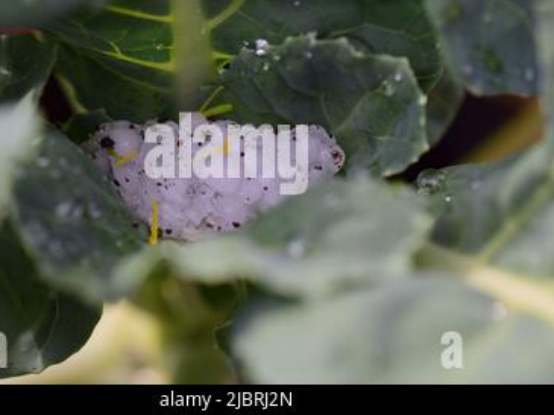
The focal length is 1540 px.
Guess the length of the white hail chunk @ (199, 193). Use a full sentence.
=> Physically, the white hail chunk @ (199, 193) is about 82 millimetres in length.
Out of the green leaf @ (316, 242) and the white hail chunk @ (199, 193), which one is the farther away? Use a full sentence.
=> Of the green leaf @ (316, 242) and the white hail chunk @ (199, 193), the one sitting further away is the white hail chunk.
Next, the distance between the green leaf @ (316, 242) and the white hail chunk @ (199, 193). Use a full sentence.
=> The distance of the green leaf @ (316, 242) from the white hail chunk @ (199, 193) is about 113 millimetres.
